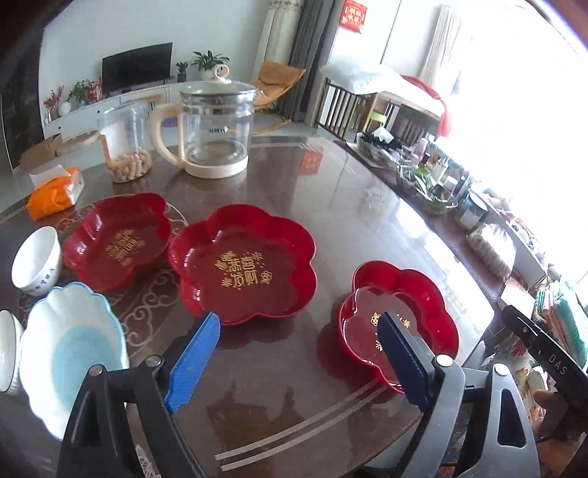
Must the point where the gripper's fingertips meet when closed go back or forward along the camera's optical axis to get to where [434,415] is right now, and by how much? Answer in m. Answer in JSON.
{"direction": "back", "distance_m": 0.087}

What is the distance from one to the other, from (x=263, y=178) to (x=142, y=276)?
11.94 inches

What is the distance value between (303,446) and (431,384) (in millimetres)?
186

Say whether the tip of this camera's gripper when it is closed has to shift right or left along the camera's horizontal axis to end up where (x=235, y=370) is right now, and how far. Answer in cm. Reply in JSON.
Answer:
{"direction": "left", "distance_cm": 6.4}

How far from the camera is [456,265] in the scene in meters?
0.400

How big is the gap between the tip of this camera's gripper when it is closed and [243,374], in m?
0.131

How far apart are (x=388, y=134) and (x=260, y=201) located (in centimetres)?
70.7

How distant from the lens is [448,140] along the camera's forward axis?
7.408ft

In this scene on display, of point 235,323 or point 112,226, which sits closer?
point 235,323

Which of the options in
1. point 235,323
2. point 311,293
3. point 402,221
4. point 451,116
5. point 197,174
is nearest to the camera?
point 235,323

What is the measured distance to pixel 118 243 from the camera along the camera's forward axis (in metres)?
0.261

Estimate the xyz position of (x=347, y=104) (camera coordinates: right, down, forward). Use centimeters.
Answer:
(48.2, -144.1, 182.9)

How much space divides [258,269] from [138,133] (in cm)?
36.6

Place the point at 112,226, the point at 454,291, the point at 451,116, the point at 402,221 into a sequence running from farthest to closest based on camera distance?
the point at 451,116
the point at 402,221
the point at 454,291
the point at 112,226

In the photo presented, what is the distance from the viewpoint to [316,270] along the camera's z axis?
0.318 metres

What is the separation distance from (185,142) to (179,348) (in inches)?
16.58

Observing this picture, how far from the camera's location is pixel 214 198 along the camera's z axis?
37.7 centimetres

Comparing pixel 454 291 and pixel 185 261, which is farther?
pixel 454 291

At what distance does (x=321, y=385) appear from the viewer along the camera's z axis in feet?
0.703

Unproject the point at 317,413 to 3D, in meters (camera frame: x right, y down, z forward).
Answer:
(0.021, 0.167, 0.193)

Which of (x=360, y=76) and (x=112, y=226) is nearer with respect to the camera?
(x=112, y=226)

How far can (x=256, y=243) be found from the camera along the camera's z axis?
1.037 ft

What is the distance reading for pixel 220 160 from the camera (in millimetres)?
406

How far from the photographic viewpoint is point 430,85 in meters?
1.975

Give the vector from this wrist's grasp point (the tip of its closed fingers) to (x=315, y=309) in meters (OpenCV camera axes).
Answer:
(0.023, 0.036, 0.147)

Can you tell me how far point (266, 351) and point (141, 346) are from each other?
0.145 m

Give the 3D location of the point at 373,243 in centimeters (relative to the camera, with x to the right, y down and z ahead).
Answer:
(13.4, -1.6, 38.3)
